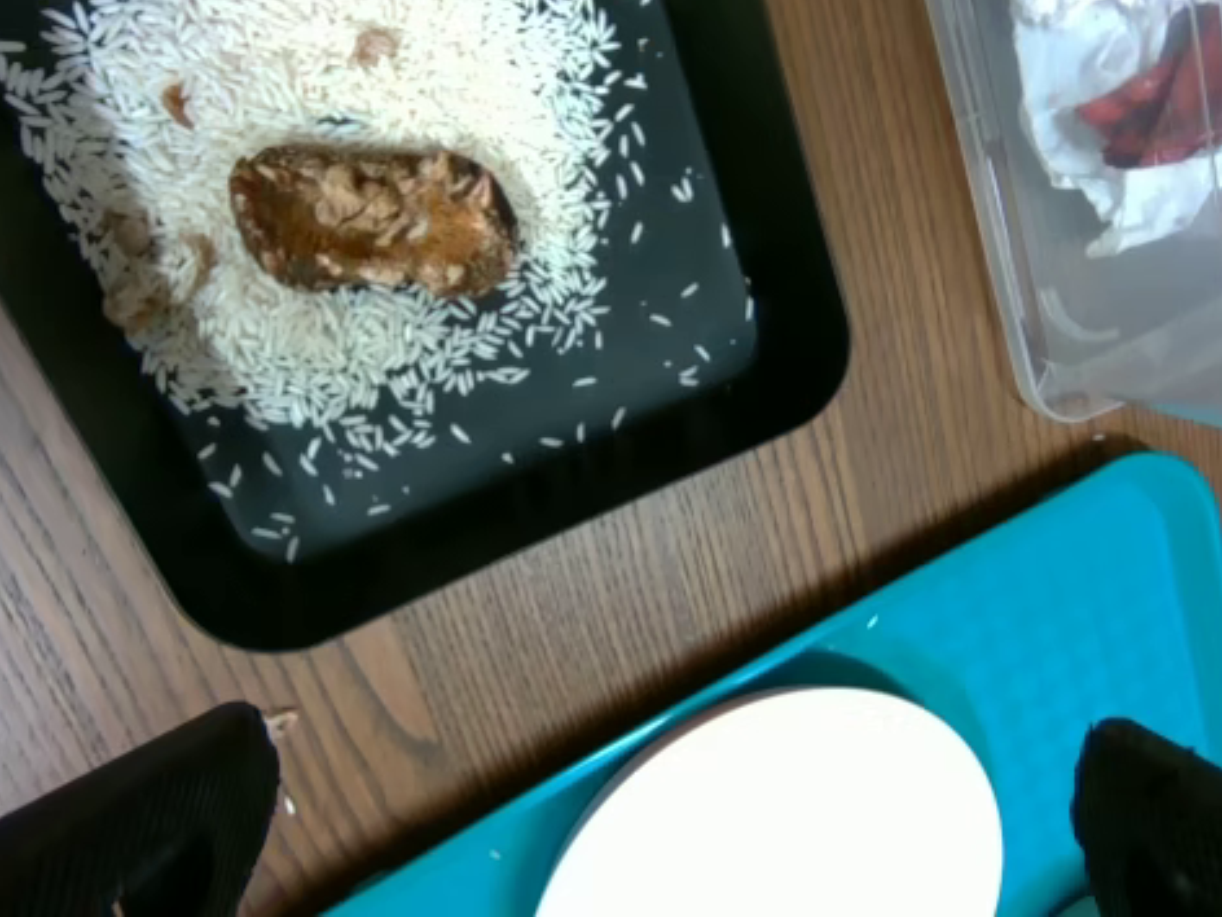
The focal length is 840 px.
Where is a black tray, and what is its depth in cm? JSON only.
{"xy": [752, 374], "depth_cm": 27.1}
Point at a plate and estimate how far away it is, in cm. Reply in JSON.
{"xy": [783, 814], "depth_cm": 30.5}
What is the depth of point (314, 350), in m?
0.23
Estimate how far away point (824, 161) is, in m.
0.27
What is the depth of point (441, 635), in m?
0.26
